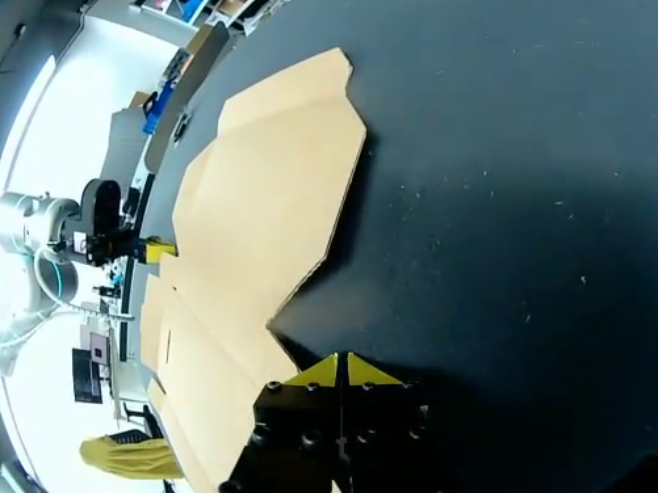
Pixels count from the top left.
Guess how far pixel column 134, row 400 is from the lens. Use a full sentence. The range from the camera to pixel column 134, row 400 is 255.3 centimeters.
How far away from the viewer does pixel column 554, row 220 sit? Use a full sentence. Pixel column 554, row 220 sits 6.1 centimeters from the camera.
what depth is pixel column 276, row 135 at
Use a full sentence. Pixel column 276, row 135 sits 17.8 centimeters from the camera.
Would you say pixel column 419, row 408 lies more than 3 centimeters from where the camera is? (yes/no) Yes.
